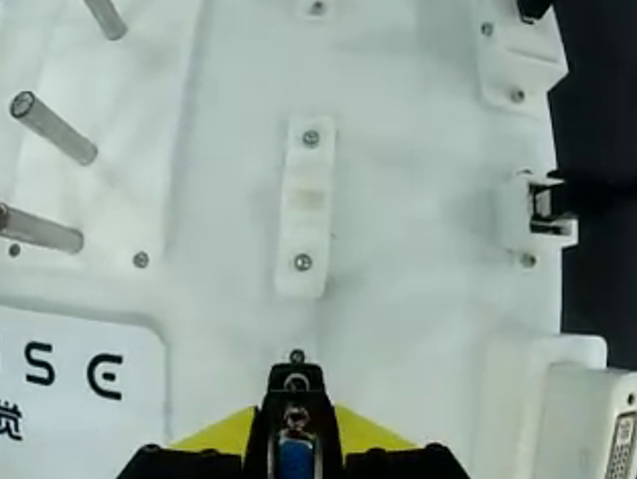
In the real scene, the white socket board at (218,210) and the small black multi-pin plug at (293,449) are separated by 8.0 centimetres, point to point.
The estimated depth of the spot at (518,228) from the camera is 12.9 centimetres.
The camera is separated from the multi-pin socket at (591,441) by 7.9 centimetres.
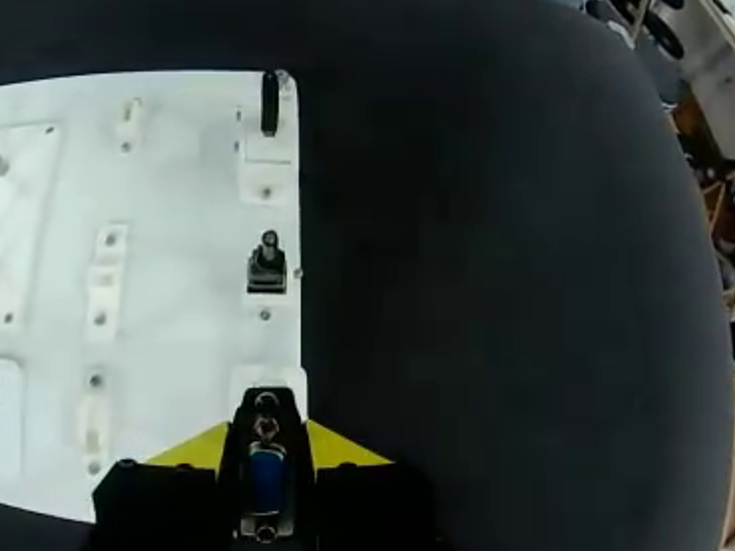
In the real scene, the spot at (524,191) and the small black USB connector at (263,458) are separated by 24.5 centimetres, point to point.
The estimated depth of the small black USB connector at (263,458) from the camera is 8.8 centimetres.
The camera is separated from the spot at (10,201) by 16.2 centimetres.
